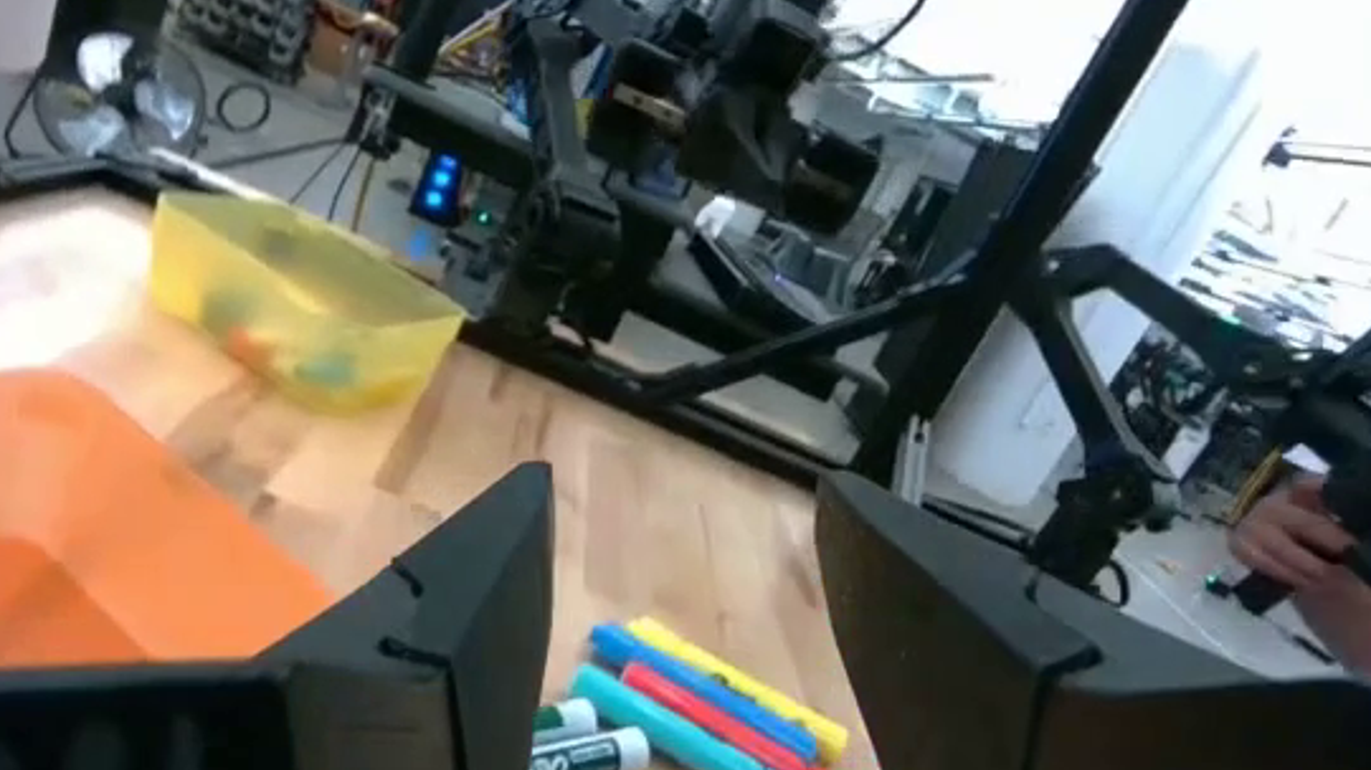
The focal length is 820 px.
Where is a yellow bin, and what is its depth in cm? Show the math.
Pixel: (378, 338)
Endpoints: (158, 202), (425, 382)
Size in pixels = sqrt((425 - 158)^2 + (382 - 202)^2) = 322 px
Actual size ≈ 20.0 cm
Depth = focal length * actual size / size in pixels = 820 * 20.0 / 322 = 50.9 cm
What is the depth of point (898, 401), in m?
0.763
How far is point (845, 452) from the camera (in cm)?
83.3
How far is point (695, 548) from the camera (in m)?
0.562
